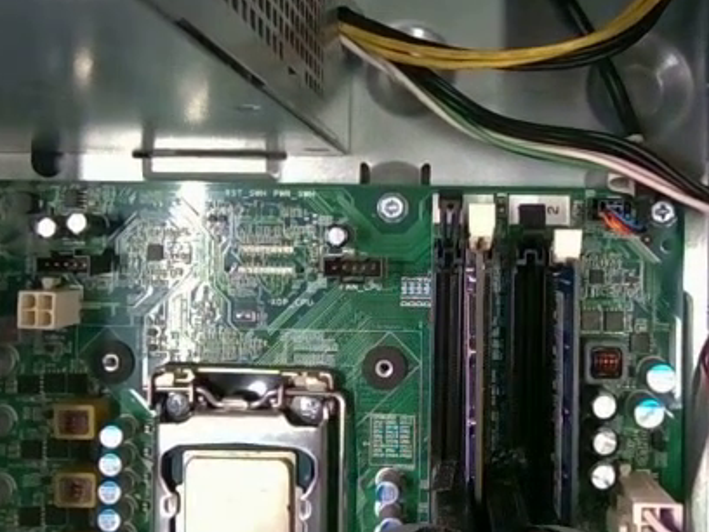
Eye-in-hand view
**What is the distance between the camera and the surface at (635,315)?
[A] 44.9 centimetres
[B] 17.8 centimetres
[C] 28.3 centimetres**
[B]

**At what distance from the camera does the motherboard seen at (228,268) appear?
[A] 2.8 centimetres
[B] 10.1 centimetres
[C] 19.4 centimetres
[D] 5.3 centimetres**
[C]

**Give me the depth of the surface at (376,79).
[A] 39.9 centimetres
[B] 19.4 centimetres**
[B]

**Find the distance between the surface at (662,65) and the camera.
[A] 18.3 centimetres
[B] 6.8 centimetres
[C] 30.0 centimetres
[D] 11.2 centimetres**
[A]

